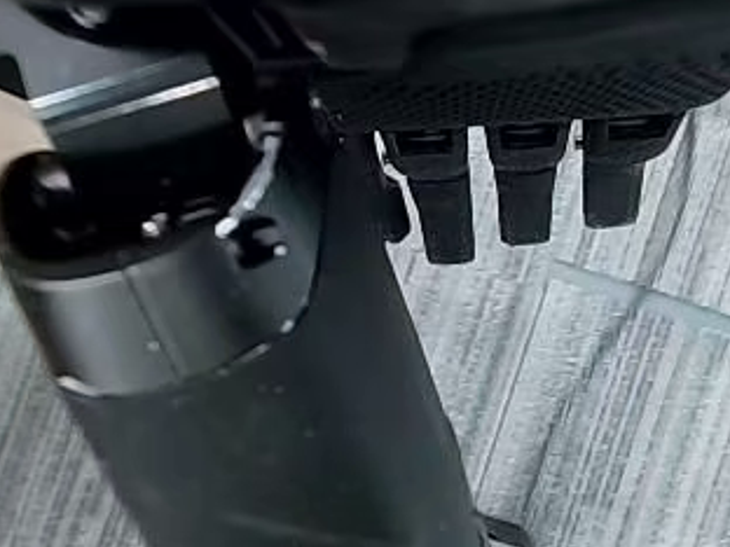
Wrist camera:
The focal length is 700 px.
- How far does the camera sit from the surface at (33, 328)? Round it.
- Around 7 cm
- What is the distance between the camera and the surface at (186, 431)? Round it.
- Around 7 cm
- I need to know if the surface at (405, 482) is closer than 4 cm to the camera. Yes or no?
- No
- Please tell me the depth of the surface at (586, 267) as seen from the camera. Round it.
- Around 56 cm
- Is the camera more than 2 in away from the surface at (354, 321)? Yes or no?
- Yes
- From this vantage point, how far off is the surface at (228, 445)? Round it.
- Around 7 cm
